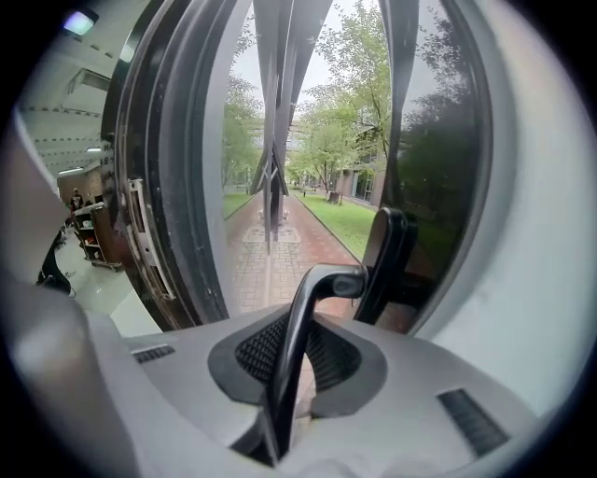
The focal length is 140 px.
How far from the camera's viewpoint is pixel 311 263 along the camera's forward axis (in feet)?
7.149

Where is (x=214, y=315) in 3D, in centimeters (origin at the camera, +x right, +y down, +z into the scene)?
(-13.2, 12.0, 17.9)

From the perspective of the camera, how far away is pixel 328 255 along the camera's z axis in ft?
8.064

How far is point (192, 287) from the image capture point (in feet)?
0.489

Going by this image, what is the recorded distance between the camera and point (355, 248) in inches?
106.52

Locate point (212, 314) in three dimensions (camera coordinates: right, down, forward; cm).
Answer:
(-13.4, 11.7, 17.6)

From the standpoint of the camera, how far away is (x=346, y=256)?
2.463m

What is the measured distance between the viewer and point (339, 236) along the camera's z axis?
10.573 ft

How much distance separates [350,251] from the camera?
2589 mm

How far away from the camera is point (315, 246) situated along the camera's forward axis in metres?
2.736

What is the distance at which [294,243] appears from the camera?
2811 mm

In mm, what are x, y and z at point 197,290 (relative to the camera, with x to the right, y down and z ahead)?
(-137, 71, 155)
